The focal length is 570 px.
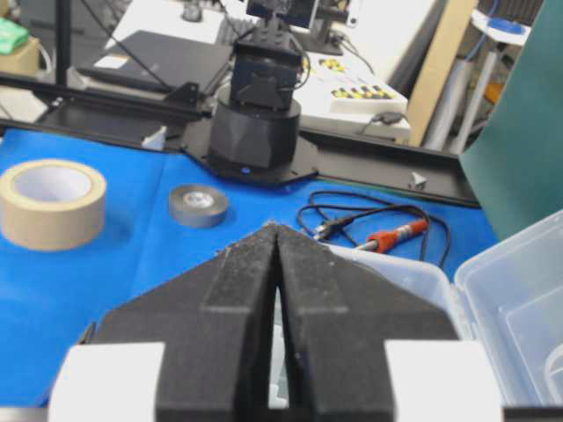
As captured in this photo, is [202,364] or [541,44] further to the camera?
[541,44]

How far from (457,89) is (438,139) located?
0.26m

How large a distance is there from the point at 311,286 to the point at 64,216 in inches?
20.58

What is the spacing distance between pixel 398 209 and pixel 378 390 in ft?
2.42

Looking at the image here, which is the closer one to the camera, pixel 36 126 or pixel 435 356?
pixel 435 356

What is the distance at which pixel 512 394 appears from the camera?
477mm

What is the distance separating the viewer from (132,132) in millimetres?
853

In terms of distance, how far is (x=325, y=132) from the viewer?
954mm

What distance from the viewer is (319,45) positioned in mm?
1569

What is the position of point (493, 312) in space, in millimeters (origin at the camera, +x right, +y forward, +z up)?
(217, 573, -94)

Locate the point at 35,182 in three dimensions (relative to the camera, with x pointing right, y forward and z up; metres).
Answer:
(-0.261, 0.616, 0.040)

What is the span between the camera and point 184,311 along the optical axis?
0.288 ft

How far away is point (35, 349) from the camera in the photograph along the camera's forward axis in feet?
1.56

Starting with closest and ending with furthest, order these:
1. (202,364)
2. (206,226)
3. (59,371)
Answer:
(202,364)
(59,371)
(206,226)

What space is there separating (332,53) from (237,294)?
151.4 cm

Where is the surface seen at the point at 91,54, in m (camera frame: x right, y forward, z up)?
(-0.382, 1.167, 0.336)

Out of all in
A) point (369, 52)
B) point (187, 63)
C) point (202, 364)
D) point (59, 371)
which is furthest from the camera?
point (369, 52)

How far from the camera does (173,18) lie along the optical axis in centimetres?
160.0

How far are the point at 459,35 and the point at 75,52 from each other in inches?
75.19

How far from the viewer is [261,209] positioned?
731 mm

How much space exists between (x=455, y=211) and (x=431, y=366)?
78.2 cm

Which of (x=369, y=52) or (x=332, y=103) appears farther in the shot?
(x=369, y=52)

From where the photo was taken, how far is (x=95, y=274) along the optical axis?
569 millimetres
